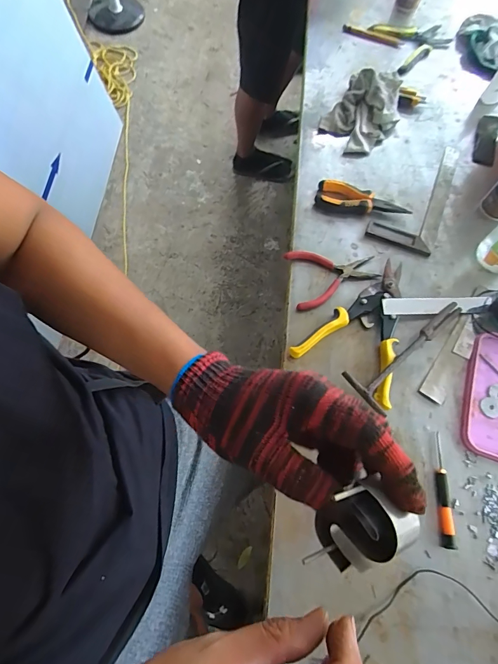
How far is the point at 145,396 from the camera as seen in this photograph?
0.470m

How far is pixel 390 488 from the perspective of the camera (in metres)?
0.203

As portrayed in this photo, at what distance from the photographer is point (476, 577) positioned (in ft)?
1.485

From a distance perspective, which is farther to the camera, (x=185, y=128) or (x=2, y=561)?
(x=185, y=128)

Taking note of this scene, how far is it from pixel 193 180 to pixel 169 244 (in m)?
0.331

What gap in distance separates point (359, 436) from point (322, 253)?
46.4 centimetres

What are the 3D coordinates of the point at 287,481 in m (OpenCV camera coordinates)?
(0.023, 0.089, 0.217)

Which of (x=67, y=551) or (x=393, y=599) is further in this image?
(x=393, y=599)

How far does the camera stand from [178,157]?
1.696 metres

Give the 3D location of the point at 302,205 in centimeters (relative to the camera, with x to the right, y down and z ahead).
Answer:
(9.3, -22.0, 67.4)

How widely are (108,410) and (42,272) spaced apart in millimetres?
182

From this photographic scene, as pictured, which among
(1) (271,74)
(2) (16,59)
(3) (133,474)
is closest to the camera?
(3) (133,474)

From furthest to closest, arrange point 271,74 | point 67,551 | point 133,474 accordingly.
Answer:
1. point 271,74
2. point 133,474
3. point 67,551

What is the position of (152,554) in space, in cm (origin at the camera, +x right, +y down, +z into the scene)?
(-11.2, 26.0, 41.8)

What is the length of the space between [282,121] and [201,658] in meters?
1.958

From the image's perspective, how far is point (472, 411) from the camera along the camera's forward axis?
1.751 ft

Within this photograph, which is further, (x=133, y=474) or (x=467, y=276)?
(x=467, y=276)

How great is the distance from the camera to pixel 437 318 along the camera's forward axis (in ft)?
1.864

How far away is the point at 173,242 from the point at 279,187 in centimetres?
53.2

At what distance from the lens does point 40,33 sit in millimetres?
1375

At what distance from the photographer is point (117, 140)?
1670mm

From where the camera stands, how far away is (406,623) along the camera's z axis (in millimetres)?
431

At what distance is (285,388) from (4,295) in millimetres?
214
